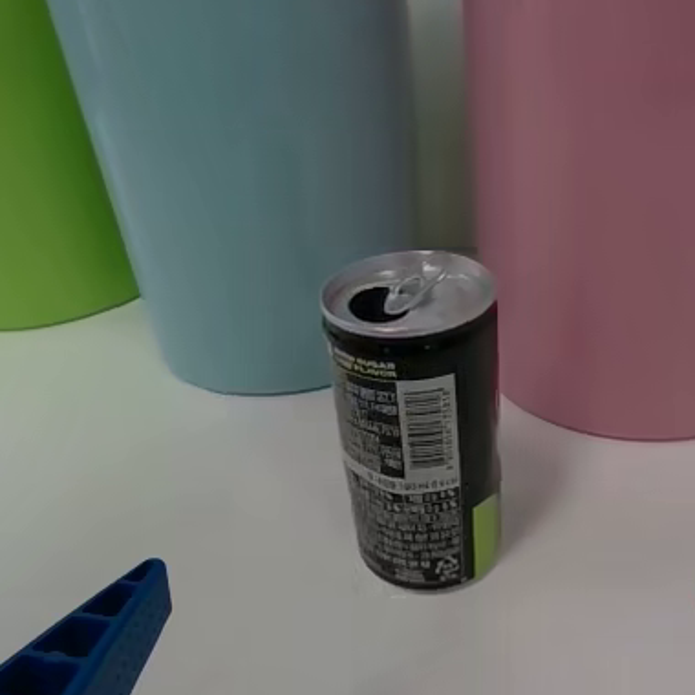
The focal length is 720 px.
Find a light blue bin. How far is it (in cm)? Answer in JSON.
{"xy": [238, 68], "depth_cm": 27.3}
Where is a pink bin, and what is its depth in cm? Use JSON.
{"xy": [662, 53], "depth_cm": 22.4}
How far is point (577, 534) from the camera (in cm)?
26.2
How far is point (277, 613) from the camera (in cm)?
24.0
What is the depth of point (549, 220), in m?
0.272
